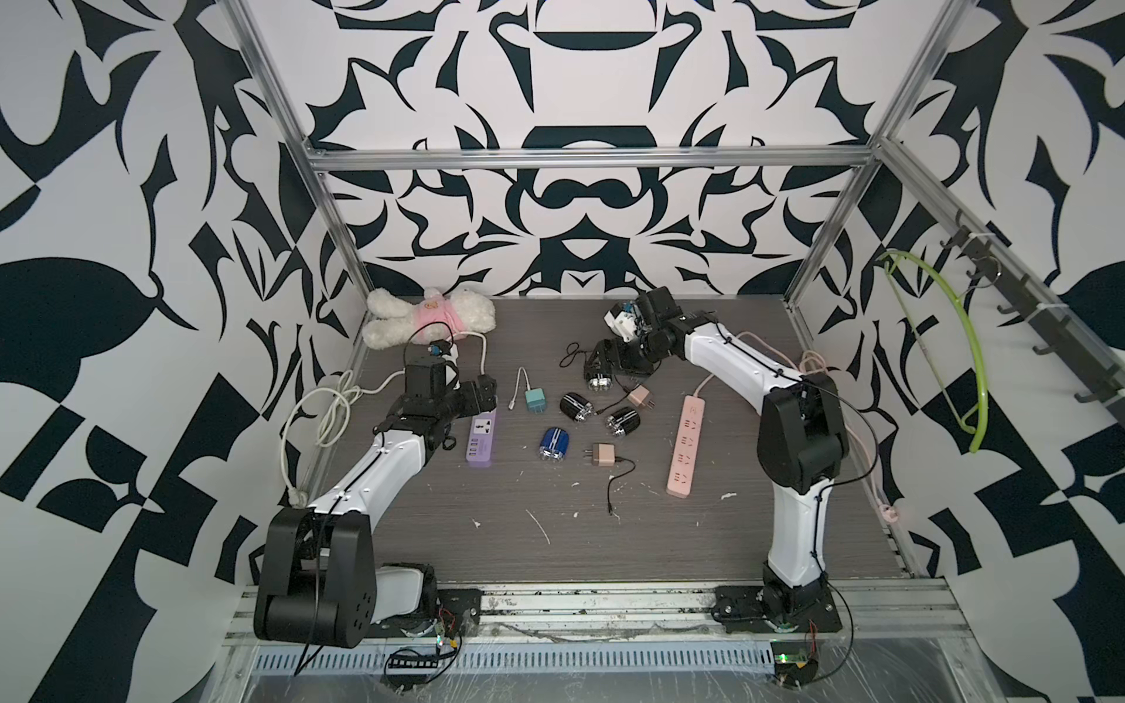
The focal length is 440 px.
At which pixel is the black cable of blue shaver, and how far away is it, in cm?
(619, 458), 91.7 cm
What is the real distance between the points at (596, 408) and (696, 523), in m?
0.305
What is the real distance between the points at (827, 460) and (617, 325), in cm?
43.5
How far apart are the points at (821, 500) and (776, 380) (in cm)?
16.7
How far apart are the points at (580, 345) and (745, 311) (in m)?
0.478
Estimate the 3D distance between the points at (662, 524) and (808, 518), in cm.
32.3
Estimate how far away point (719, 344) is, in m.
0.651
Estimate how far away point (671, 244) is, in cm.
113.9
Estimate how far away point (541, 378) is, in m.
1.050
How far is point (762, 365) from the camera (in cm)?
59.3
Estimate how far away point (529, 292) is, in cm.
125.0
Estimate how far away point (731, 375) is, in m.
0.624
